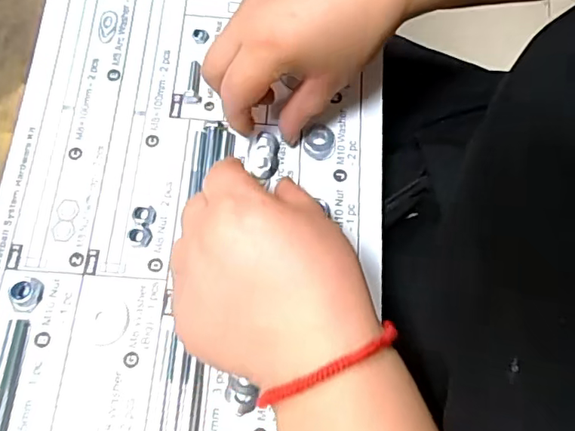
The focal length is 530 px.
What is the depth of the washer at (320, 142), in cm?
35.1
